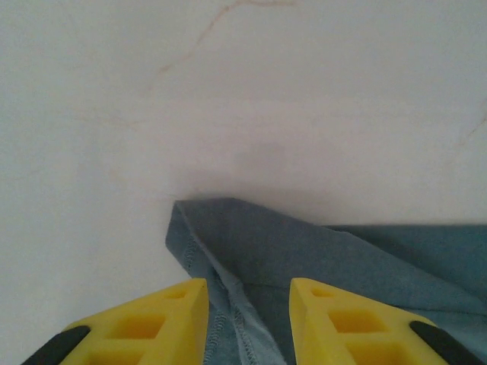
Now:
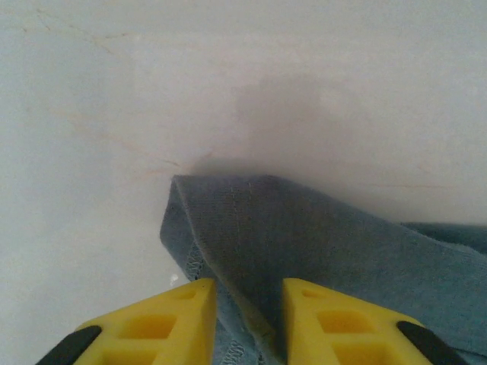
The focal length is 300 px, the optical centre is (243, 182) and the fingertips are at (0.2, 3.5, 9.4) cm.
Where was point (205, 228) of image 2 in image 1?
[201, 231]
